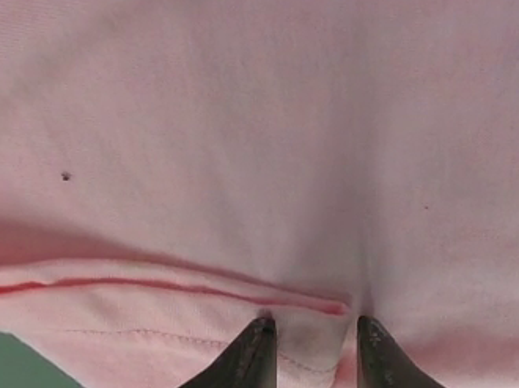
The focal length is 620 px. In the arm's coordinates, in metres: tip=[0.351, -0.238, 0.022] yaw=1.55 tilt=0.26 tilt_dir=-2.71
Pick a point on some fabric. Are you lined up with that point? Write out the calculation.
Fabric: pixel (125, 115)
Spot straight below the gripper: (314, 329)
Offset right in the image ≈ -0.038 m
Offset up in the image ≈ 0.054 m
Image right, in the arm's axes = (cos(yaw), sin(yaw)) = (cos(1.55), sin(1.55)) = (0.021, 1.000)
Image up, in the arm's axes = (-sin(yaw), cos(yaw)) = (-1.000, 0.021)
Move = offset right · image right + offset up · image up = -0.038 · (0.021, 1.000) + 0.054 · (-1.000, 0.021) = (-0.055, -0.037) m
New position = tip + move = (0.351, -0.238) + (-0.055, -0.037) = (0.296, -0.275) m
Distance to move = √((-0.055)² + (-0.037)²) = 0.066 m
Lined up (within 0.02 m)? 0.066 ≥ 0.02, so no
